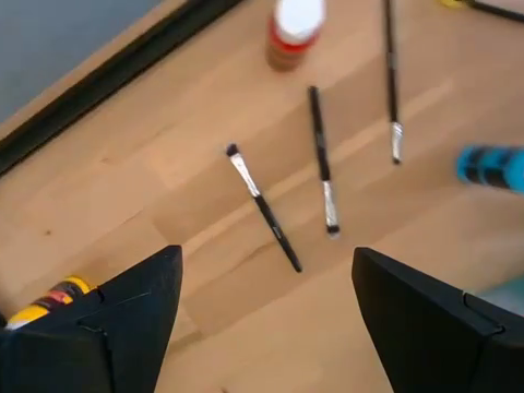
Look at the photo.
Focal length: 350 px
Prompt: How far does the hand have to reach forward to get level with the thin brush at (231, 152) (centimeters)? Tell me briefly.
Response: 21.2 centimetres or so.

Prompt: Before grasping the thin brush at (231, 152), does the gripper need to go left? Write 1 for yes and 0 for no.
Response: 1

